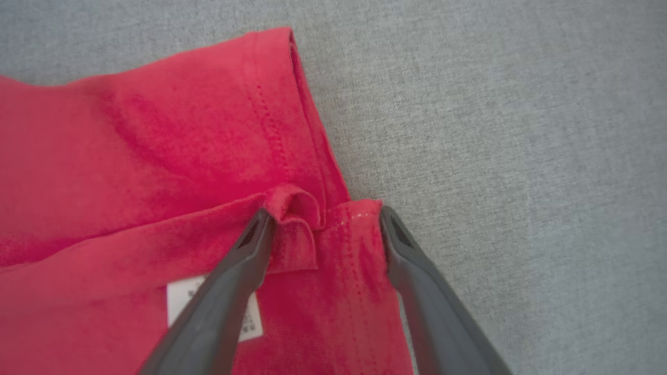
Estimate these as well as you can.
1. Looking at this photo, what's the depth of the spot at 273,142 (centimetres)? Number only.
9.8
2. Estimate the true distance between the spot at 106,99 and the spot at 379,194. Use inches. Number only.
4.5
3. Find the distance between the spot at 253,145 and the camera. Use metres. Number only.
0.099
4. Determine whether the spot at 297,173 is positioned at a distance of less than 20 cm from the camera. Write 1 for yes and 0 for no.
1
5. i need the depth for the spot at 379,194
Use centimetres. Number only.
10.2
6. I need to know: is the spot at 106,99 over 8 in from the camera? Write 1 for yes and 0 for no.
0
